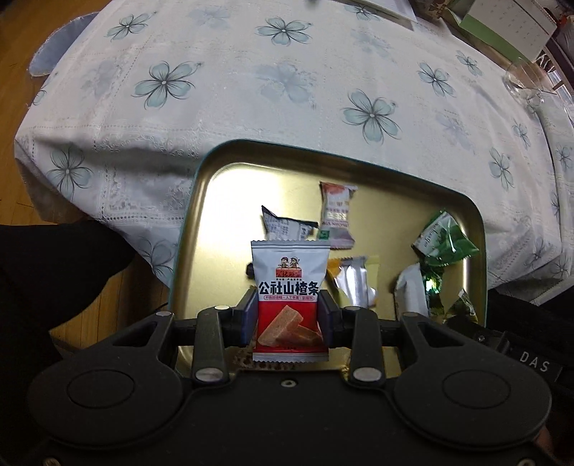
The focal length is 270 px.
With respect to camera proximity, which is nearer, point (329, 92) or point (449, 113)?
point (329, 92)

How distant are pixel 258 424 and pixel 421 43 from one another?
1.849 ft

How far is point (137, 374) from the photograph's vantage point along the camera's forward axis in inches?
2.11

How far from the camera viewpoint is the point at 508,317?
10.96 inches

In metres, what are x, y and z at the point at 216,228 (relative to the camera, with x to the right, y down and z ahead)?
(-0.065, -0.005, 0.231)

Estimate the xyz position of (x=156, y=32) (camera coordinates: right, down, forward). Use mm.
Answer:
(-195, -294, 269)

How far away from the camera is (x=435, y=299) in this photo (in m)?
0.236

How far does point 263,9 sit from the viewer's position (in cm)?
30.6

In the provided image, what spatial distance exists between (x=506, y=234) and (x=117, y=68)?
1.963 feet

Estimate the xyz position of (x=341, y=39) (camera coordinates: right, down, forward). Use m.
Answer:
(0.077, -0.291, 0.316)

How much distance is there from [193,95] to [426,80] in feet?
1.129

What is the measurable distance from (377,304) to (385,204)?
102mm

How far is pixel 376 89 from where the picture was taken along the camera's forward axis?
0.302m

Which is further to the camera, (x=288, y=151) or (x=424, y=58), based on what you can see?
(x=424, y=58)

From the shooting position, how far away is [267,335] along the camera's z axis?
0.471 ft

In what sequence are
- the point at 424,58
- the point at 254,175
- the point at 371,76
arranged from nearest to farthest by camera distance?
1. the point at 254,175
2. the point at 371,76
3. the point at 424,58

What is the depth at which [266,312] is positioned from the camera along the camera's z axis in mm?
148

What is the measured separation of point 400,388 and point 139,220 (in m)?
0.309

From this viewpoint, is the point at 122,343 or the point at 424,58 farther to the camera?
the point at 424,58

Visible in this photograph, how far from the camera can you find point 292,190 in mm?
249

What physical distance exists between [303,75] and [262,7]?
175 millimetres

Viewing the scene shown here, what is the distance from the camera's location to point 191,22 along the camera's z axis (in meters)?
0.281

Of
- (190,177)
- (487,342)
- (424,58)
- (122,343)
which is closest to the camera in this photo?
(122,343)
